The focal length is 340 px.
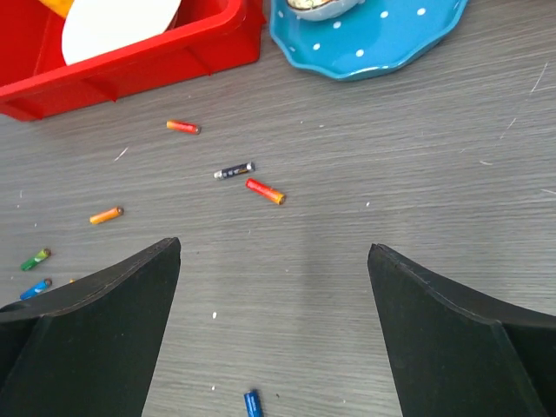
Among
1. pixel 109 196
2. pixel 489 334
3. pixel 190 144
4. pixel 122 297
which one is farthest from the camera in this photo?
pixel 109 196

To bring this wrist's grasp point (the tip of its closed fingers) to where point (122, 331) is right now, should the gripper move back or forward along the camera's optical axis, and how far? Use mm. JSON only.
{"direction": "back", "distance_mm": 53}

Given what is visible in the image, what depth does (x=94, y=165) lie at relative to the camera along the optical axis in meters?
0.44

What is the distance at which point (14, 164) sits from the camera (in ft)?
1.66

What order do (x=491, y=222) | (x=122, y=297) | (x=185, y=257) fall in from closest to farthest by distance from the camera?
(x=122, y=297) < (x=491, y=222) < (x=185, y=257)

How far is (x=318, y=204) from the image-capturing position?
30.7 centimetres

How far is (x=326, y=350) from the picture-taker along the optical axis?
27.3 centimetres

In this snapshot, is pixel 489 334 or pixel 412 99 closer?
pixel 489 334

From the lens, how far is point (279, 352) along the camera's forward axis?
0.29 meters

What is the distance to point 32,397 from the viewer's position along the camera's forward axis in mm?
65

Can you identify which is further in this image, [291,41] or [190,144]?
[190,144]

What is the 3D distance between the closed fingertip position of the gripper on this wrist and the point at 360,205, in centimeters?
16.2

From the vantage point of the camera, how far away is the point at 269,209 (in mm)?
324

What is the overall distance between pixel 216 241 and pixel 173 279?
0.20 meters

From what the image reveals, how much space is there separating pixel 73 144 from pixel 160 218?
20.4 cm

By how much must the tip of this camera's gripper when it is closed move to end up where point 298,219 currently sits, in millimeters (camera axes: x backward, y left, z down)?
(-162, -20, -8)

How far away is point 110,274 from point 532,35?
351 millimetres

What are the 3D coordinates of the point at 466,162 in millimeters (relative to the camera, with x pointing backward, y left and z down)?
(-270, -150, -36)

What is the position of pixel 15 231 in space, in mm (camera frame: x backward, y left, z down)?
(-461, 362, 32)

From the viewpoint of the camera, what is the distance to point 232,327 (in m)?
0.31

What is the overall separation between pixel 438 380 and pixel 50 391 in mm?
88

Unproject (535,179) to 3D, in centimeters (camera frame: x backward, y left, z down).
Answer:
(-24.9, -19.0, -2.1)

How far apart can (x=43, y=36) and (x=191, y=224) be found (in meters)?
0.46

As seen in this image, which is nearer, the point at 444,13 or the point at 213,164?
the point at 444,13

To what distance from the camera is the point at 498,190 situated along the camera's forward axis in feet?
0.84

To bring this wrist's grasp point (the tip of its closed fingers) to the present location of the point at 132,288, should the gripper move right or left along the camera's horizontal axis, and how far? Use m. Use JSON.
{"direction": "left", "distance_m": 0.042}

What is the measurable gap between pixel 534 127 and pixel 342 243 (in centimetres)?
17.2
